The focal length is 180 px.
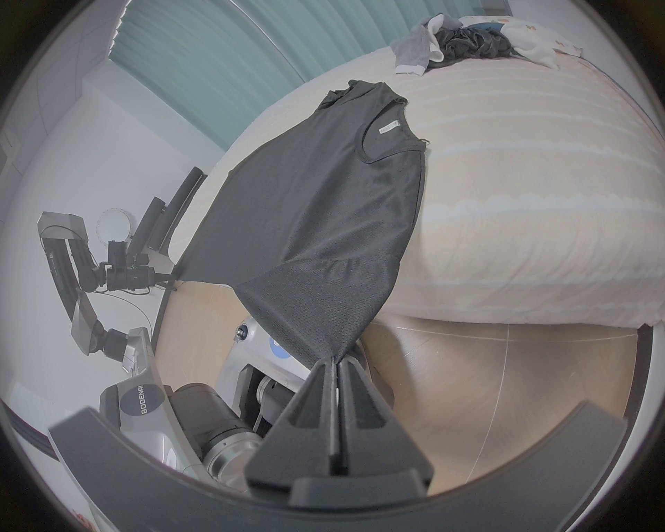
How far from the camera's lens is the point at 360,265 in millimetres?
151

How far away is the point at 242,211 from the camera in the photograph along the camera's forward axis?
0.342 meters

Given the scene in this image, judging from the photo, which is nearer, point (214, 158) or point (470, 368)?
point (470, 368)

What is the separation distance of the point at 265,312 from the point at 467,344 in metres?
0.495

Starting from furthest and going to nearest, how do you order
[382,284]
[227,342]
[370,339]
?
[227,342] → [370,339] → [382,284]

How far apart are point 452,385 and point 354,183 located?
525mm

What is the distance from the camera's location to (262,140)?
57.1cm

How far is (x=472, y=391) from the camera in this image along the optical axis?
32.7cm

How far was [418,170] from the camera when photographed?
159mm

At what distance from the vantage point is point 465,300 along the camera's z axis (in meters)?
0.181

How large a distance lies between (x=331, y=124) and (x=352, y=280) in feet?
1.099

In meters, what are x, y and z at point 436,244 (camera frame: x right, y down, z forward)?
(0.090, -0.019, 0.142)

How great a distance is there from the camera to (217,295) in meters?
1.167

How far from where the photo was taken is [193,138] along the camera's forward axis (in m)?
1.701

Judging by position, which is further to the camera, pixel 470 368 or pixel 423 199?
pixel 470 368

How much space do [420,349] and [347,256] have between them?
436 mm

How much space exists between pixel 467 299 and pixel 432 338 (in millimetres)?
324

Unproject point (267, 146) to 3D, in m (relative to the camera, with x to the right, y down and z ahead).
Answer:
(-0.189, -0.350, 0.451)

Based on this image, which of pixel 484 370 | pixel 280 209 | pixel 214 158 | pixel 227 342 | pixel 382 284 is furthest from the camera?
pixel 214 158

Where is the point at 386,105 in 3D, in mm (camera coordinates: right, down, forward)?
(91, -267, 230)

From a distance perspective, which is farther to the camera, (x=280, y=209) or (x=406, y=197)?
(x=280, y=209)

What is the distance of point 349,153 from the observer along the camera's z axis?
0.226 meters

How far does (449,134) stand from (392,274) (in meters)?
0.188
